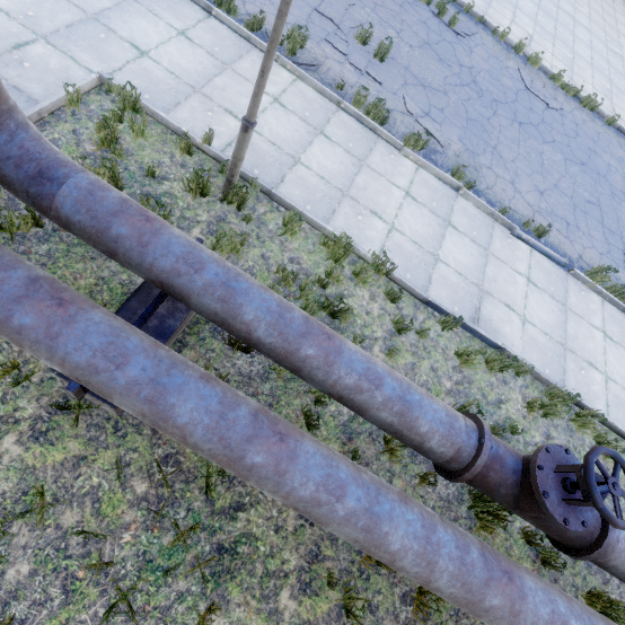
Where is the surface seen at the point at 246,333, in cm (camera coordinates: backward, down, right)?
(-333, 19, -62)

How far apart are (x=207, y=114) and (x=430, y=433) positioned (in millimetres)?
5613

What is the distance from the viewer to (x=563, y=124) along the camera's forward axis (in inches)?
447

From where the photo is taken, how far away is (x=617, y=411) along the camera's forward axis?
6.89m

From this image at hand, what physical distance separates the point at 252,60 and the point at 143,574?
7909 millimetres

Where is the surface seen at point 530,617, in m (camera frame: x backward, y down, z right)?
(-3.25, 2.57, 1.83)

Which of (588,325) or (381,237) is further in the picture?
(588,325)

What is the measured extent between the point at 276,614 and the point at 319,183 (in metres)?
5.71

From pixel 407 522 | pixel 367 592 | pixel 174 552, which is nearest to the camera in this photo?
pixel 407 522

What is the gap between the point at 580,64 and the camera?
1452cm

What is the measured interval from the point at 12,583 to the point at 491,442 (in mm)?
4342

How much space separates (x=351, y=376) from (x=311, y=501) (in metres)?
1.10

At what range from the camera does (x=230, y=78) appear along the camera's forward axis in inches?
244

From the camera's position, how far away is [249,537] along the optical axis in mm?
3720

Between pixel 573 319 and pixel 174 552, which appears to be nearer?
pixel 174 552

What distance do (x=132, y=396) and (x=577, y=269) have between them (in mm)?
9261

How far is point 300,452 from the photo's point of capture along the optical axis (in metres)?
2.95

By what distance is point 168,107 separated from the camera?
538 cm

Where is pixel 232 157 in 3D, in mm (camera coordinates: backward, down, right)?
(-4532, -2009, -1035)

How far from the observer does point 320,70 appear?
7385mm

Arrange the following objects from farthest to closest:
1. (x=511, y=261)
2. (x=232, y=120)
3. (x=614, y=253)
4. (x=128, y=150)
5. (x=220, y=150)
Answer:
(x=614, y=253), (x=511, y=261), (x=232, y=120), (x=220, y=150), (x=128, y=150)

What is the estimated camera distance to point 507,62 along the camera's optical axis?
11.6 meters

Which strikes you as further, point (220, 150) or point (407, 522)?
point (220, 150)
